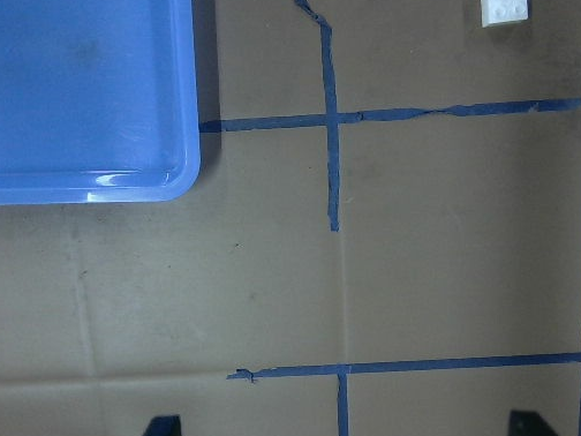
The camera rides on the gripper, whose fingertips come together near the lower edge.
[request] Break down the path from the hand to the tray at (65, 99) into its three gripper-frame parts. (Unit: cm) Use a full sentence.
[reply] The arm brings its fingertips to the tray by translating the gripper 22.4 cm to the left, 14.6 cm up and 33.0 cm forward.
